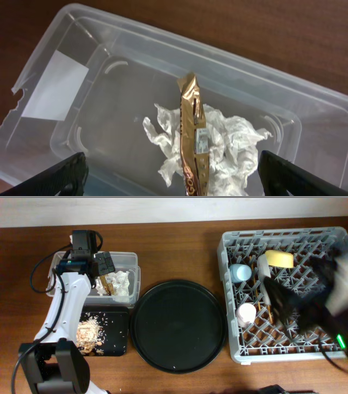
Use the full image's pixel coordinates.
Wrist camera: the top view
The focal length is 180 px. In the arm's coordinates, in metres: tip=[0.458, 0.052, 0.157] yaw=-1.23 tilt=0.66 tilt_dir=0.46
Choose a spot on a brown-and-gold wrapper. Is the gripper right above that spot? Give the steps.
Brown-and-gold wrapper: pixel (193, 136)
Where the gripper would land: (181, 146)
Error right in the picture ≈ 0.014 m
Error up in the picture ≈ 0.012 m
Picture right, in the arm's axes = (cos(yaw), sin(yaw)) = (cos(-1.23), sin(-1.23)) = (0.334, -0.942)
Picture up, in the arm's axes = (-sin(yaw), cos(yaw)) = (0.942, 0.334)
Move = error right · picture right + error up · picture up = 0.014 · (0.334, -0.942) + 0.012 · (0.942, 0.334) = (0.016, -0.009) m
Target = tip + move = (0.458, 0.052) + (0.016, -0.009) = (0.474, 0.043) m
Length of the move = √(0.016² + (-0.009)²) = 0.018 m
Lined up (within 0.02 m)? 0.018 < 0.02, so yes
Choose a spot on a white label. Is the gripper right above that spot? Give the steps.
White label: pixel (55, 87)
Where the gripper would land: (181, 146)
Error right in the picture ≈ -0.155 m
Error up in the picture ≈ 0.068 m
Picture right, in the arm's axes = (cos(yaw), sin(yaw)) = (cos(-1.23), sin(-1.23)) = (0.334, -0.942)
Picture up, in the arm's axes = (-sin(yaw), cos(yaw)) = (0.942, 0.334)
Move = error right · picture right + error up · picture up = -0.155 · (0.334, -0.942) + 0.068 · (0.942, 0.334) = (0.012, 0.169) m
Target = tip + move = (0.458, 0.052) + (0.012, 0.169) = (0.470, 0.221) m
Length of the move = √(0.012² + 0.169²) = 0.169 m
Lined up (within 0.02 m)? 0.169 ≥ 0.02, so no
